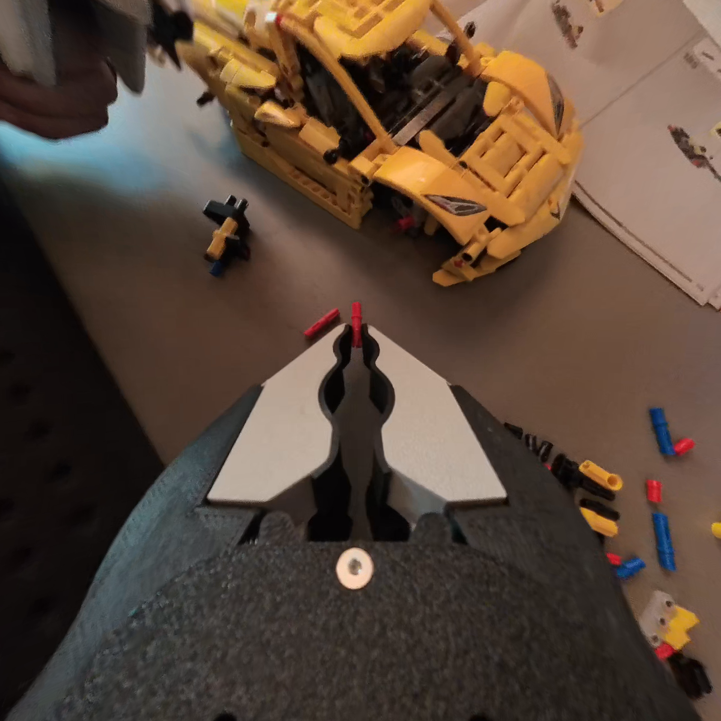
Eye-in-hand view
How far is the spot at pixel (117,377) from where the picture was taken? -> The camera is 162 mm from the spot at pixel (117,377).
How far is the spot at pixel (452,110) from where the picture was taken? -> The camera is 161 mm from the spot at pixel (452,110).
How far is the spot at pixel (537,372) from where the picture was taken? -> The camera is 168 mm from the spot at pixel (537,372).
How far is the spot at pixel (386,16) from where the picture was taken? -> The camera is 144 mm from the spot at pixel (386,16).
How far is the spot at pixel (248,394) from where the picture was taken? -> The camera is 92 mm from the spot at pixel (248,394).
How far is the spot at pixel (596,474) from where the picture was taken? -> The camera is 147 mm from the spot at pixel (596,474).
